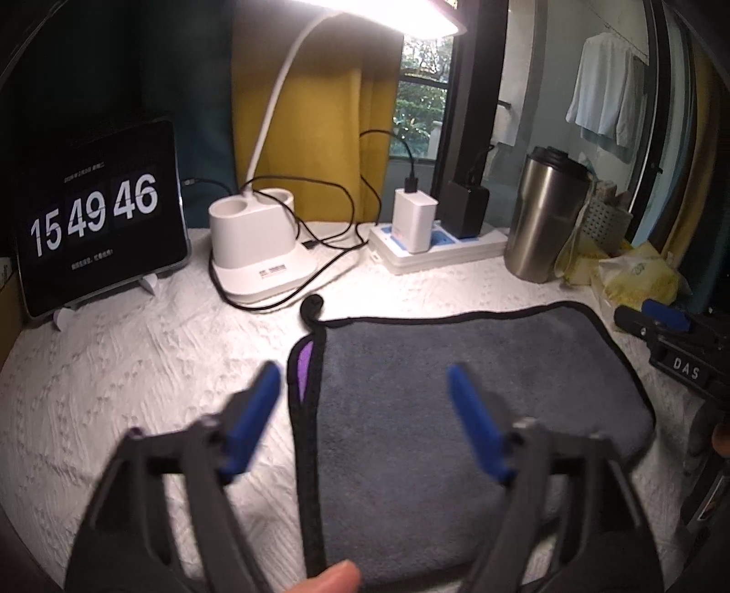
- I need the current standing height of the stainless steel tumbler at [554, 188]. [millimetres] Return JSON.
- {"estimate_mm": 157}
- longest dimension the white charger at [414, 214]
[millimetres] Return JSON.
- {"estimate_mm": 67}
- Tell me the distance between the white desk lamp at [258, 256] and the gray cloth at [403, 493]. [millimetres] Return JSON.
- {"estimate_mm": 244}
